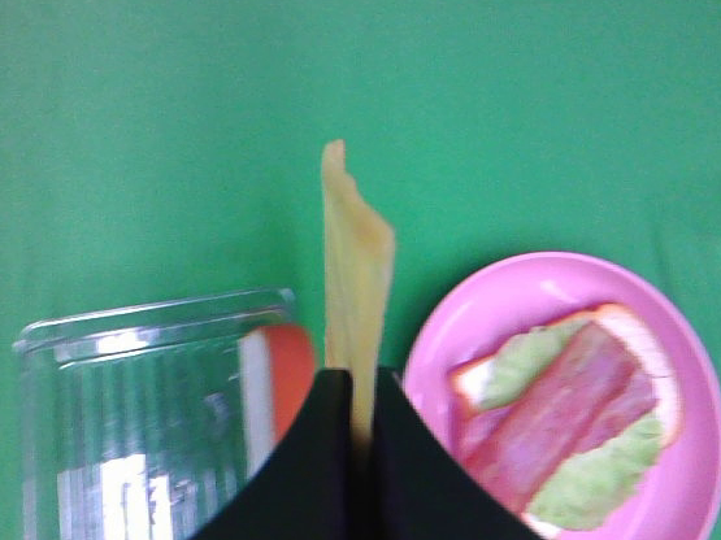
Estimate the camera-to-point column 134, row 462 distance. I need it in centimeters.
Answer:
35.5 centimetres
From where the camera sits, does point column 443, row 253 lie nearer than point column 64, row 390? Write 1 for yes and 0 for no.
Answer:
0
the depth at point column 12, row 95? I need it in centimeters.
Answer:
38.1 centimetres
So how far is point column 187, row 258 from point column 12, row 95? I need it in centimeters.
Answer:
14.4 centimetres
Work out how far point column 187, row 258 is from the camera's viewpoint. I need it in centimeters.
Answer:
38.4 centimetres
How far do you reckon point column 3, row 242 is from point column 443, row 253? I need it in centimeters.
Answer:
26.4 centimetres
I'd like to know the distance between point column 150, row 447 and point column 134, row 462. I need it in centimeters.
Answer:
1.1 centimetres
